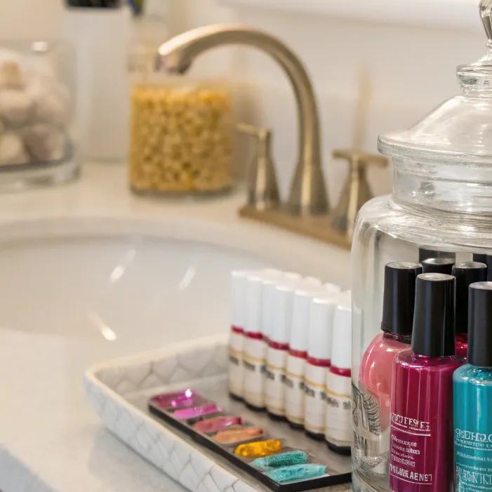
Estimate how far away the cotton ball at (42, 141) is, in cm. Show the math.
Endpoints: (22, 143), (69, 143)
True size ≈ 5.7 cm
Size in pixels = 69 − 22 = 47 px
Focal length ≈ 1210 px
Distance = focal length × true size ÷ size in pixels = 1210 × 5.7 ÷ 47 = 146.7 cm
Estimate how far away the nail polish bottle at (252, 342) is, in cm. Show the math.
Endpoints: (256, 274), (253, 408)
True size ≈ 8.9 cm
Size in pixels = √((256 − 253)² + (408 − 274)²) = 134 px
Distance = focal length × true size ÷ size in pixels = 1210 × 8.9 ÷ 134 = 80.4 cm
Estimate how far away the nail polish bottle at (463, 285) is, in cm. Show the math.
Endpoints: (464, 262), (464, 361)
True size ≈ 5.1 cm
Size in pixels = 361 − 262 = 99 px
Distance = focal length × true size ÷ size in pixels = 1210 × 5.1 ÷ 99 = 62.3 cm
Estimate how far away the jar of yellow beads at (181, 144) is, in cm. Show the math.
Endpoints: (178, 78), (178, 197)
True size ≈ 13.9 cm
Size in pixels = 197 − 78 = 119 px
Distance = focal length × true size ÷ size in pixels = 1210 × 13.9 ÷ 119 = 141.3 cm
